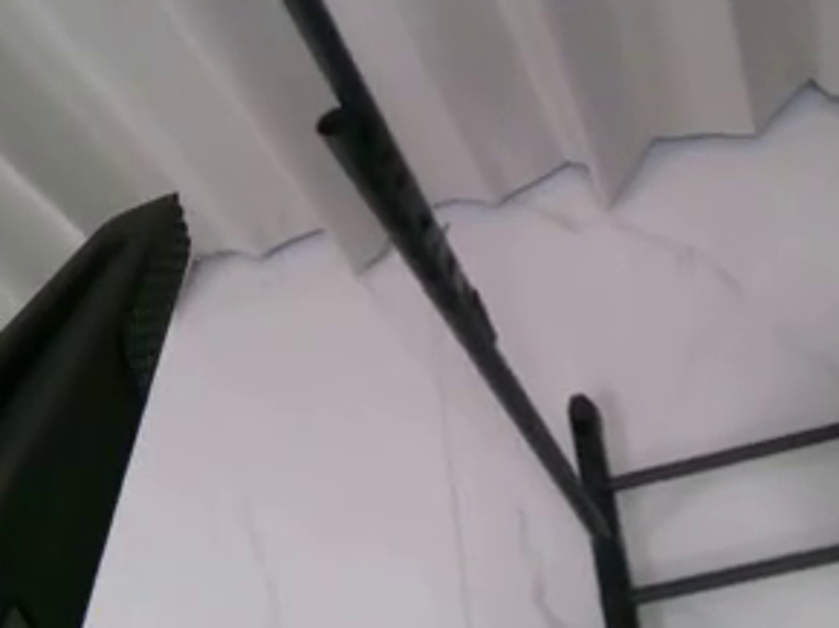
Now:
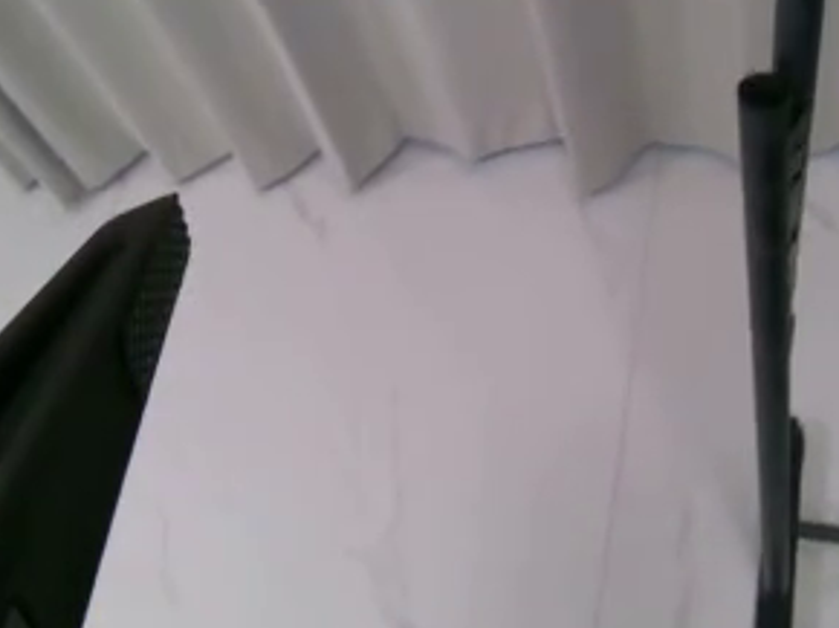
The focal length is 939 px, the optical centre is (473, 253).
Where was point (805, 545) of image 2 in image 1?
[622, 496]
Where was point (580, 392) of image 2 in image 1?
[404, 440]
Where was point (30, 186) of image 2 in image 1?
out of view
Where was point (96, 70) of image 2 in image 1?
out of view
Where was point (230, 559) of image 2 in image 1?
out of view
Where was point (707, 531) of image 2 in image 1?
[540, 517]
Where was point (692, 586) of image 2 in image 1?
[541, 568]
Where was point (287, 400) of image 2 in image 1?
[147, 544]
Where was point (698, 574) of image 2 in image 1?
[543, 556]
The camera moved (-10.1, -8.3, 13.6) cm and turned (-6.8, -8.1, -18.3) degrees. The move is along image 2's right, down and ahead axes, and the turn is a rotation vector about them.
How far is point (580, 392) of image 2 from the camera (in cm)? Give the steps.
Same point in image 1: (404, 440)
Lens distortion: small
Without the rotation = (404, 440) rotated by (6.8, 8.1, 18.3) degrees = (498, 318)
Disparity in x = 498 - 580 = -82 px
Pixels from centre = 498 - 473 = 25 px
Depth = (focal length * move right - pixels from centre * move ahead) / disparity = (939 * (-10.1) - 25 * 13.6) / (-82) = (-9483.9 - 340) / (-82) = -9823.9 / (-82) = 119.8 cm
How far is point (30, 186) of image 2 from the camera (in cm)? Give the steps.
Same point in image 1: out of view, so can't triangulate
Depth: about 165.8 cm
